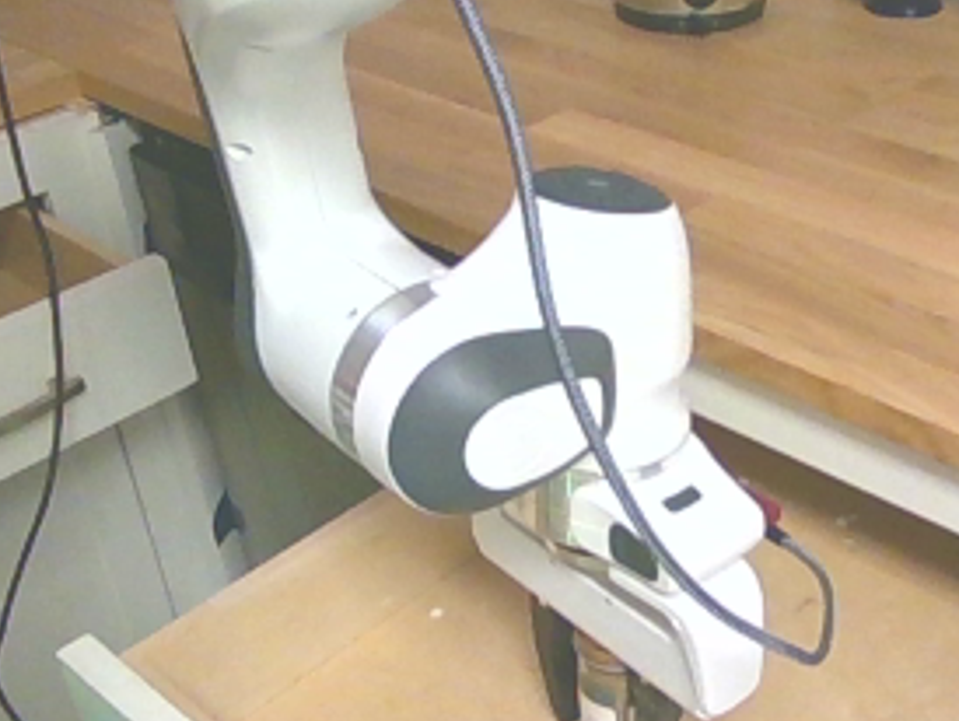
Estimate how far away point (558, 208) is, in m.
0.59
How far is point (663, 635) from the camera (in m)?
0.67
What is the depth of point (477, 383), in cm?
54.8
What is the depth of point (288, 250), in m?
0.61
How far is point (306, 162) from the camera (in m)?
0.59
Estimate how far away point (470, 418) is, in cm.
54.8
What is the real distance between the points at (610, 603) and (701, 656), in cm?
7.1
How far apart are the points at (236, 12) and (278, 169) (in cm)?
12.4
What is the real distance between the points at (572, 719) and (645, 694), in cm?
9.7
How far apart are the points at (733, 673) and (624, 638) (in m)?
0.07
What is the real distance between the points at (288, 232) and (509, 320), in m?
0.12
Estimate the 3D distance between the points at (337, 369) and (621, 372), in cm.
12.1
